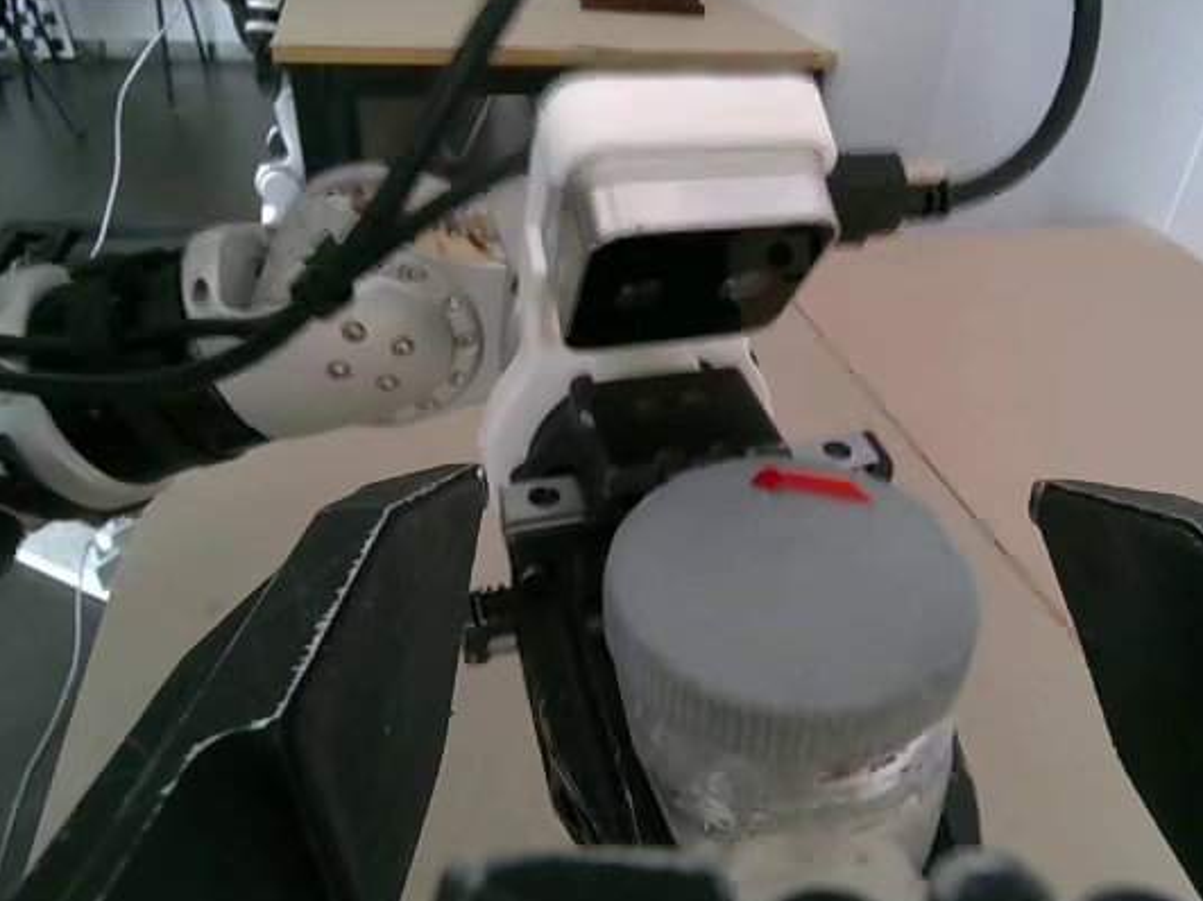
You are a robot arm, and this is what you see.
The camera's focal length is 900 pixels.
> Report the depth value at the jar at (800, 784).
9.8 cm
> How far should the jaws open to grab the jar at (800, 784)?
4.1 cm
